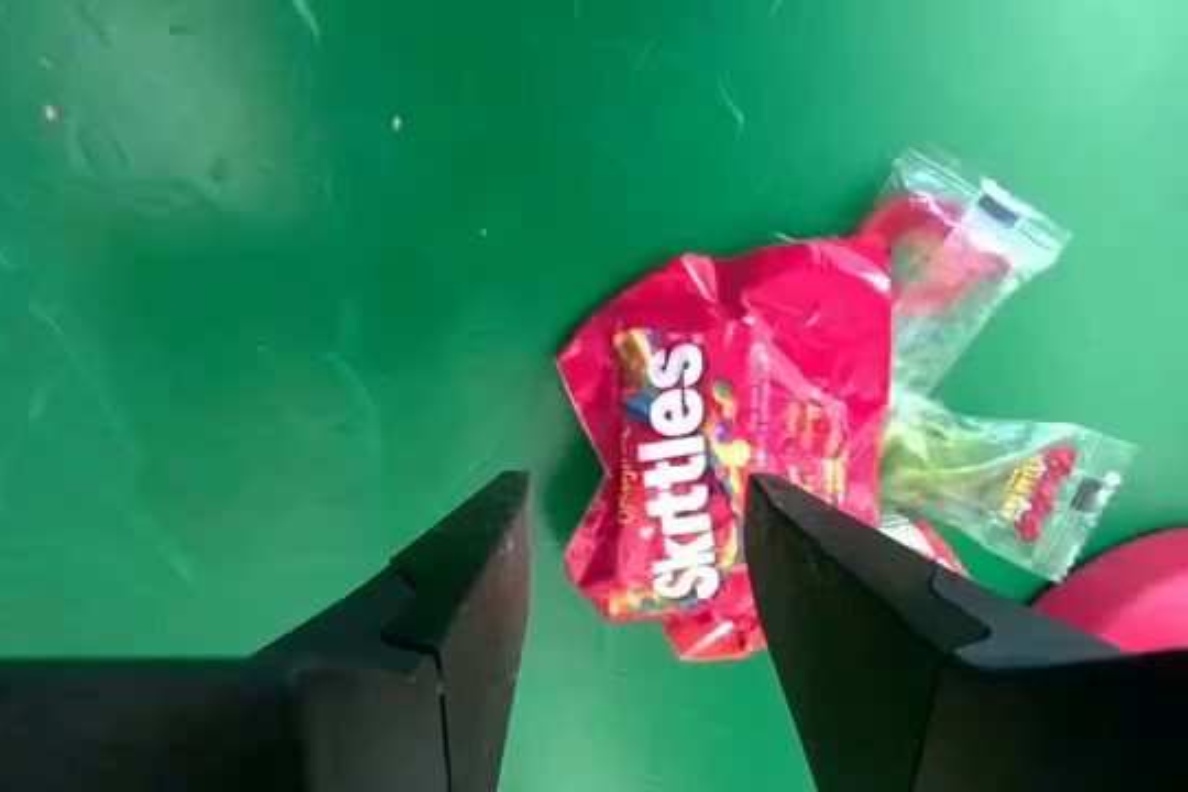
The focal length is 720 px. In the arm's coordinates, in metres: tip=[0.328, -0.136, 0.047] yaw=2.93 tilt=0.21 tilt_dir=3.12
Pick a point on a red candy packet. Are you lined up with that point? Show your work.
Red candy packet: pixel (727, 366)
Spot straight below the gripper: (604, 426)
Offset right in the picture ≈ 0.024 m
Offset up in the picture ≈ 0.012 m
Picture right, in the arm's axes = (cos(yaw), sin(yaw)) = (cos(2.93), sin(2.93)) = (-0.978, 0.210)
Picture up, in the arm's axes = (-sin(yaw), cos(yaw)) = (-0.210, -0.978)
Move = offset right · picture right + offset up · picture up = 0.024 · (-0.978, 0.210) + 0.012 · (-0.210, -0.978) = (-0.026, -0.007) m
Target = tip + move = (0.328, -0.136) + (-0.026, -0.007) = (0.302, -0.143) m
Distance to move = √((-0.026)² + (-0.007)²) = 0.027 m
Lined up (within 0.02 m)? 0.027 ≥ 0.02, so no
